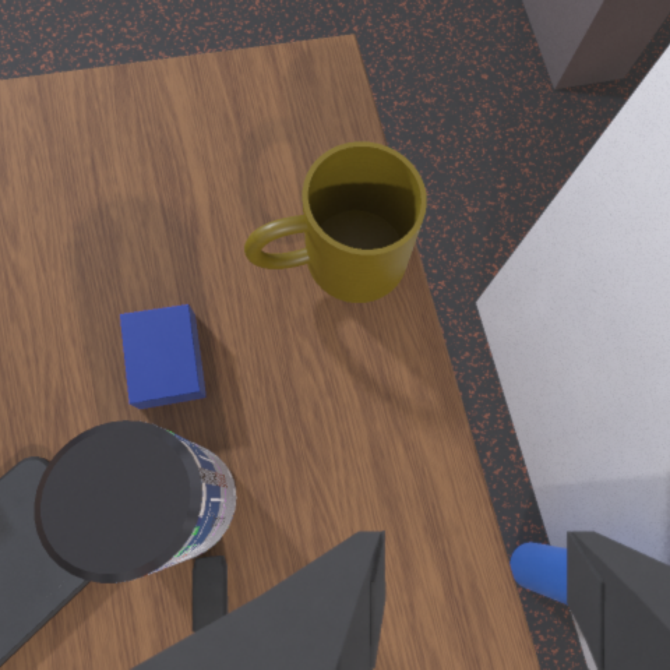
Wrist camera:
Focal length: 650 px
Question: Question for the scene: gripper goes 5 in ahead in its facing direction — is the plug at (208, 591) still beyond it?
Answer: Yes

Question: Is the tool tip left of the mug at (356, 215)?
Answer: No

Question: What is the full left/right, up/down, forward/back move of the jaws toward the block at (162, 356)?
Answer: Go 6.6 in to the left, 1.3 in up and 9.5 in forward.

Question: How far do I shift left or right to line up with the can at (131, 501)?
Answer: Just about 5.2 in to the left.

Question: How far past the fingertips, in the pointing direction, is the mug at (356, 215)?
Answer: It's 12.0 in.

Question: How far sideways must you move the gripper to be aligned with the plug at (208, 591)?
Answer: From here, 5.2 in to the left.

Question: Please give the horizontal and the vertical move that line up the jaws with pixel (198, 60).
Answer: The offset is 6.8 in to the left and 9.4 in up.

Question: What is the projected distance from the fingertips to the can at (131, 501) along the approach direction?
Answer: The can at (131, 501): 5.0 in.

